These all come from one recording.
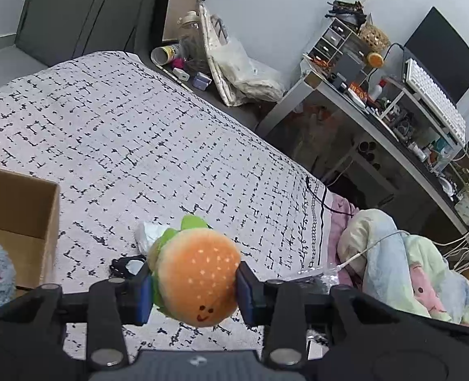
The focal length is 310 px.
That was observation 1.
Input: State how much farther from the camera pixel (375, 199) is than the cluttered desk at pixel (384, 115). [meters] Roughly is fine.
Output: by 0.25 m
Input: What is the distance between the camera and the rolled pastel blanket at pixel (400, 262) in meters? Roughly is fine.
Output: 0.49 m.
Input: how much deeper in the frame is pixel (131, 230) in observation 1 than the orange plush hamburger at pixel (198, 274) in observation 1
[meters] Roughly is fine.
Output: Looks like 0.25 m.
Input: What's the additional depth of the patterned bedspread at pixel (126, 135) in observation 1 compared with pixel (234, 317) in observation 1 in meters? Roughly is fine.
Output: About 0.14 m further away.
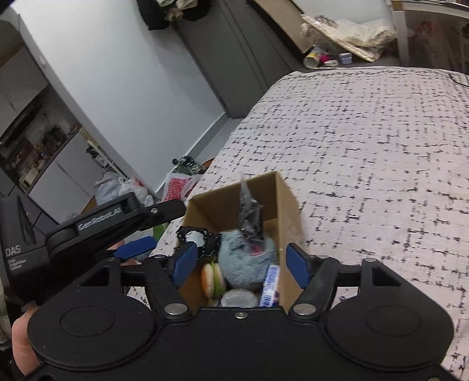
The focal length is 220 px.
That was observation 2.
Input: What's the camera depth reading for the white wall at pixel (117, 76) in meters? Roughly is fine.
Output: 1.03 m, roughly.
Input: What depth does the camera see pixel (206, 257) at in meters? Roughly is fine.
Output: That's 0.28 m.
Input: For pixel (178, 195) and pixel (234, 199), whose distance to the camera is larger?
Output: Pixel (178, 195) lies farther out.
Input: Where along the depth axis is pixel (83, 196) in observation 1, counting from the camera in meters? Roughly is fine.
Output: That's 0.36 m.
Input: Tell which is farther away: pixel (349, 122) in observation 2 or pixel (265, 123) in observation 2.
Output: Pixel (265, 123) in observation 2 is further away.
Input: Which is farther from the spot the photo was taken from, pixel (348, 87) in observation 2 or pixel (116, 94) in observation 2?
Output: Pixel (116, 94) in observation 2 is more distant.
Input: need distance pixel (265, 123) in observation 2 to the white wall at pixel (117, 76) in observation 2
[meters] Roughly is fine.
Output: Roughly 1.08 m.
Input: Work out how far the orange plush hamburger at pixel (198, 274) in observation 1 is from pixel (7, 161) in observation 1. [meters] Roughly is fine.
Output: The distance is about 0.36 m.
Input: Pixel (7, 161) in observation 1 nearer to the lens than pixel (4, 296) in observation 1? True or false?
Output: False
